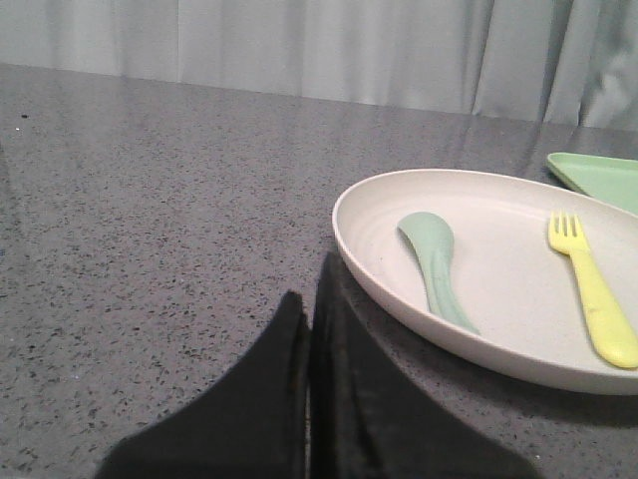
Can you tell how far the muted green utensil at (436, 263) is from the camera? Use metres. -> Its depth is about 0.290 metres.
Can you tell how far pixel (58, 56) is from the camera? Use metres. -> Its depth is about 0.719 metres.
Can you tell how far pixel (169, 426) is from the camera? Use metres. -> Its depth is about 0.063 metres.
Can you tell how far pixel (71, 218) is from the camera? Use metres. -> Its depth is about 0.320 metres.
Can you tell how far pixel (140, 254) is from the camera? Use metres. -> Its depth is about 0.287 metres.
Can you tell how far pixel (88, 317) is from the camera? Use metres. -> Its depth is about 0.232 metres.
